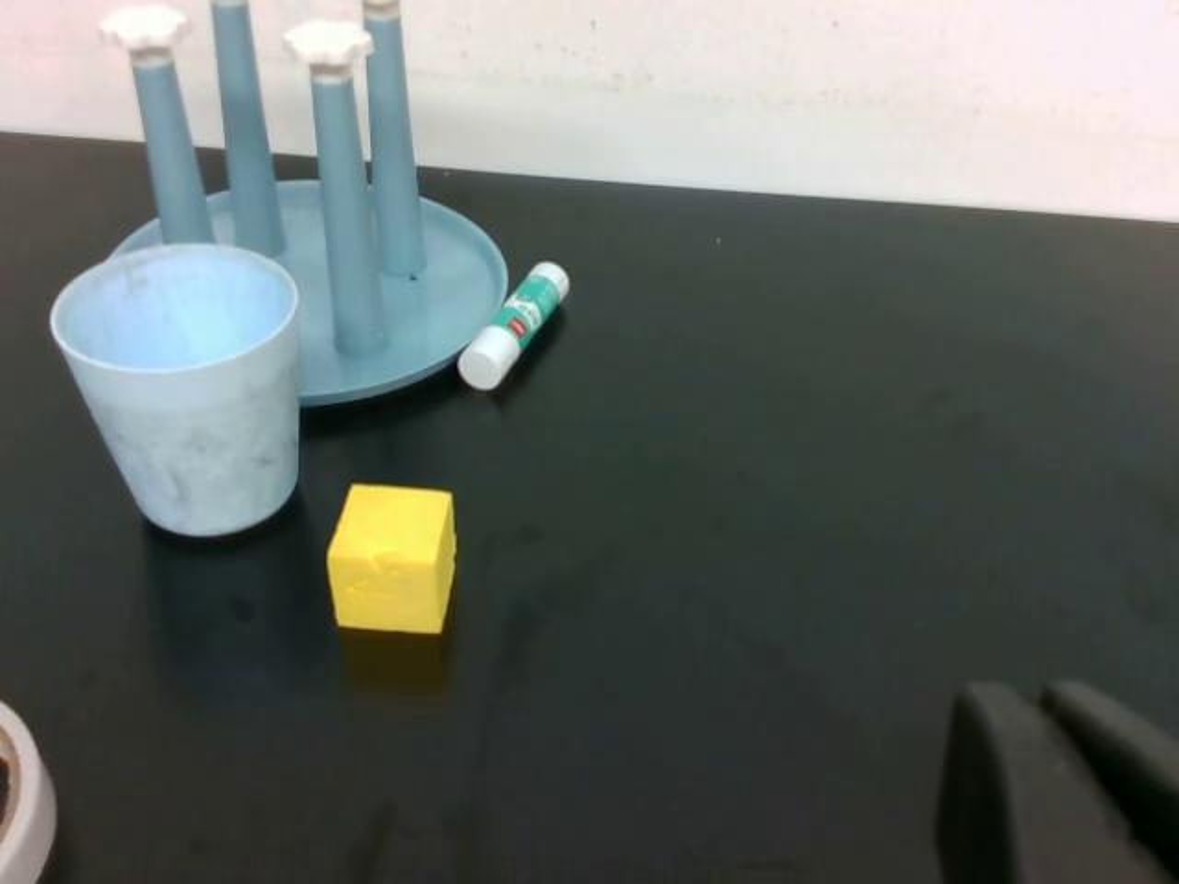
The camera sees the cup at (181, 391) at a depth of 34.3 centimeters.
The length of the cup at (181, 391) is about 10.0 centimeters.
